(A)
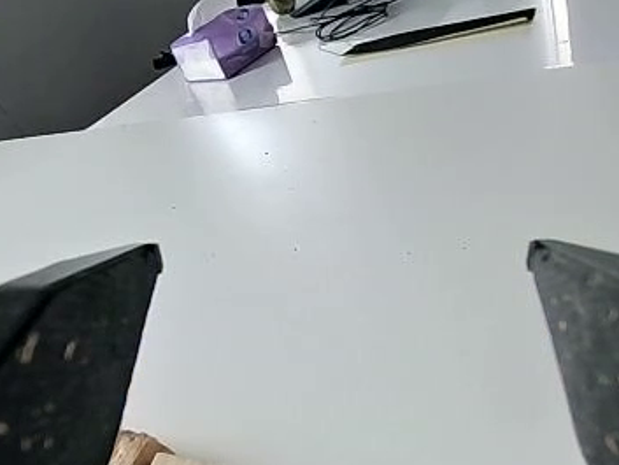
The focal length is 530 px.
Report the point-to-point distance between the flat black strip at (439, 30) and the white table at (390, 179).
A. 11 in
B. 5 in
A
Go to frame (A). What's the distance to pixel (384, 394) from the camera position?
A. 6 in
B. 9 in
B
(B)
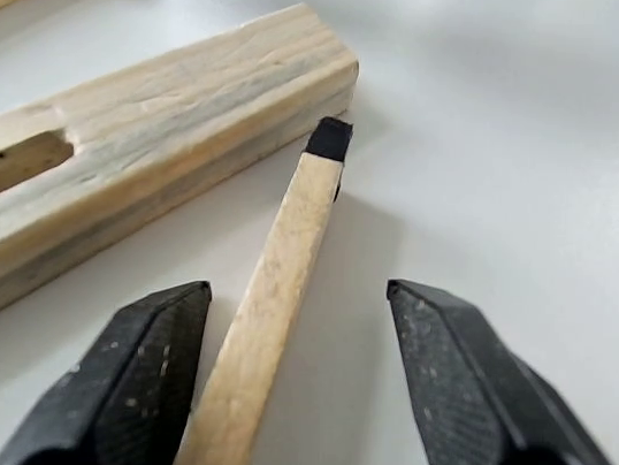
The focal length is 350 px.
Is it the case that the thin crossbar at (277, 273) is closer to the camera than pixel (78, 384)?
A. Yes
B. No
B
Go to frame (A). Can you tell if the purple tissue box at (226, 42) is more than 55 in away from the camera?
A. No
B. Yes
A
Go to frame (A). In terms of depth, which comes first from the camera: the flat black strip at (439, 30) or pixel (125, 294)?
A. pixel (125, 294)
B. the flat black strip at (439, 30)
A
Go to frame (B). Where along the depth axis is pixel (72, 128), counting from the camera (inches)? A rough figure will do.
4 in
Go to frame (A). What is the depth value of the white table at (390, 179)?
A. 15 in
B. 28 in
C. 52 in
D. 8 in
A
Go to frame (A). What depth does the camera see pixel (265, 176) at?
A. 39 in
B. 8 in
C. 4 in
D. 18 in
D
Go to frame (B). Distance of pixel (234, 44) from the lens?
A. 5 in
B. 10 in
A
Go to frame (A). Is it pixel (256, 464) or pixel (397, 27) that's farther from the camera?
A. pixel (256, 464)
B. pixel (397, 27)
B
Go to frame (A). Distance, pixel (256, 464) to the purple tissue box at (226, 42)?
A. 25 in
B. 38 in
A
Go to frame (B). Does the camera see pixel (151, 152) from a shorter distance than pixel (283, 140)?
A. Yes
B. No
A
